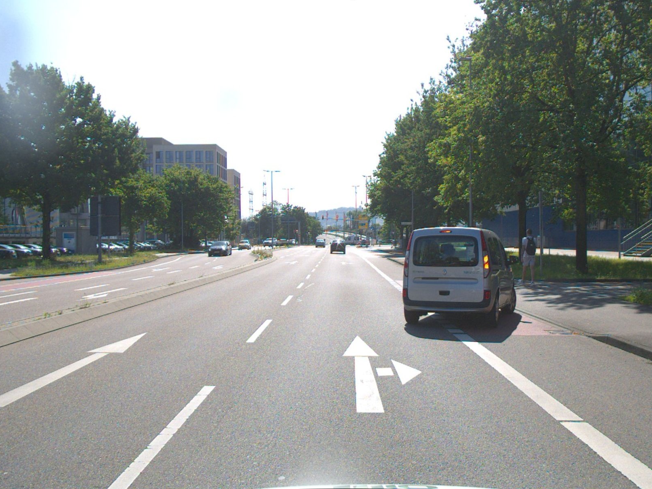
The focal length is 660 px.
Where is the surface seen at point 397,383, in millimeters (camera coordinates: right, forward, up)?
(788, 7190, -1447)

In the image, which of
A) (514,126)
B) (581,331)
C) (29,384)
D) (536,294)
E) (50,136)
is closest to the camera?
(29,384)

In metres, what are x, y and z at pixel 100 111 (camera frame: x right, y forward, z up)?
(-16.58, 49.01, 9.34)

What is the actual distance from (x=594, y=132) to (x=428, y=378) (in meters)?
27.2

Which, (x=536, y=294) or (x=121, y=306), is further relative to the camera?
(x=536, y=294)

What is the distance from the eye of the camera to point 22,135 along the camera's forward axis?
43835 millimetres

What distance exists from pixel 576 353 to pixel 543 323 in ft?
11.2

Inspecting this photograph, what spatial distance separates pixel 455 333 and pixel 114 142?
141 ft

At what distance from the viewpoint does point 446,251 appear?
537 inches

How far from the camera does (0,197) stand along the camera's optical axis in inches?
1933

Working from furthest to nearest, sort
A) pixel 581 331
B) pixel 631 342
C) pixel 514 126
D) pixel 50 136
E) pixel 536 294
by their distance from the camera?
pixel 50 136, pixel 514 126, pixel 536 294, pixel 581 331, pixel 631 342

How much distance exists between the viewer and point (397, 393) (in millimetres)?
6640

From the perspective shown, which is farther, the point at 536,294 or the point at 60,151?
the point at 60,151

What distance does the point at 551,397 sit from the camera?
649cm

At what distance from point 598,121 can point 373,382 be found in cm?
2307

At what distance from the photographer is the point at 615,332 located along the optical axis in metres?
10.5

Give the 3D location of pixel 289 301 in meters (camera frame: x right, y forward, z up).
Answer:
(-0.93, 16.91, -1.39)

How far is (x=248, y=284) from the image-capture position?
23.4m

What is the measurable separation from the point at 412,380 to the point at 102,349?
179 inches

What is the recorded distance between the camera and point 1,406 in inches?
242

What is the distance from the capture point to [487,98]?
2899 centimetres

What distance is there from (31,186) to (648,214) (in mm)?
45089

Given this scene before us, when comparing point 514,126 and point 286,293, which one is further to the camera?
point 514,126
